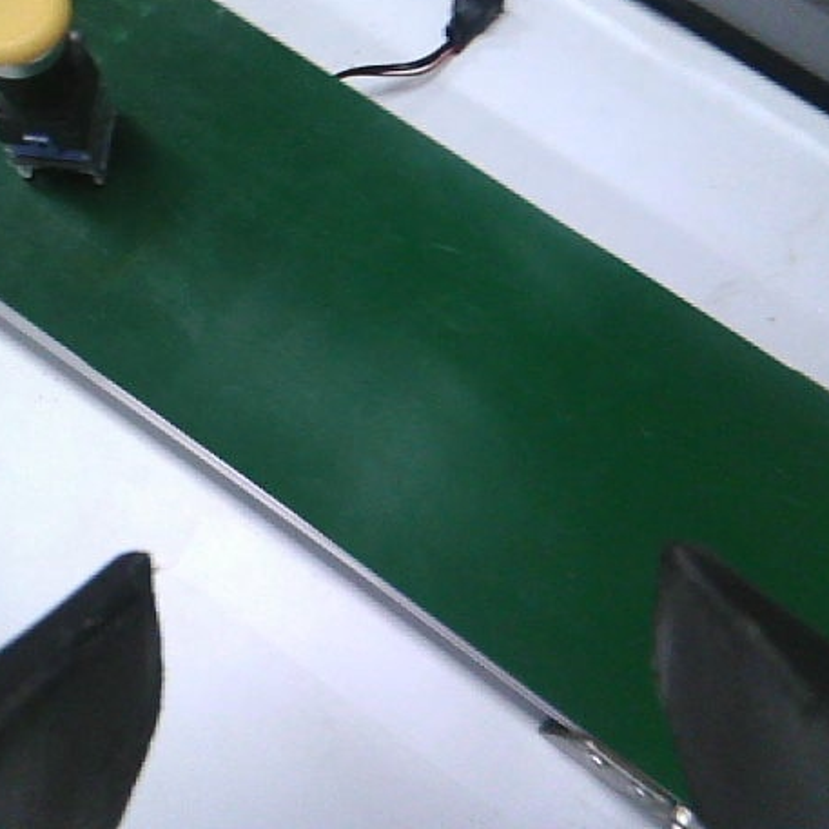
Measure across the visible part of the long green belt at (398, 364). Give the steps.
Real size ≈ 14.1 cm
Edge pixels: (303, 515), (508, 192)
Apparent size = √((508 - 303)² + (515 - 192)²) = 383 px
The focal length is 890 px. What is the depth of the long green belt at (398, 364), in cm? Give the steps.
Distance = focal length · real size / apparent size = 890 · 14.1 / 383 = 32.8 cm
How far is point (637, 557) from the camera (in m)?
0.296
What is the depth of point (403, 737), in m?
0.338
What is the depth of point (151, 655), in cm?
11.0
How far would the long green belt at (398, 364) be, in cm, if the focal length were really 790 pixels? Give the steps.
Distance = focal length · real size / apparent size = 790 · 14.1 / 383 = 29.1 cm
